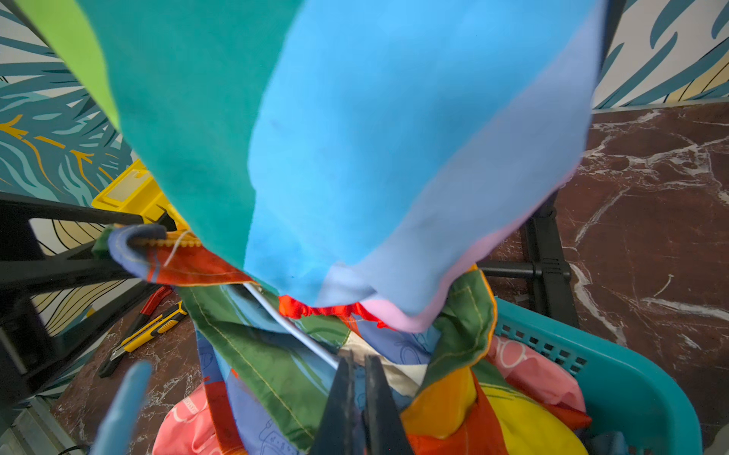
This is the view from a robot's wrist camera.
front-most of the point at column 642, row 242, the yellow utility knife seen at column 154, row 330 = point at column 642, row 242
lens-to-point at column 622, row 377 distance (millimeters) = 181
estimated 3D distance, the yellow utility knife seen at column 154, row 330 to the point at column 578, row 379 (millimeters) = 626
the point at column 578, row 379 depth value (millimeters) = 204
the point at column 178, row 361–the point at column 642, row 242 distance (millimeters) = 702
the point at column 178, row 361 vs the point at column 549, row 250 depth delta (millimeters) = 131
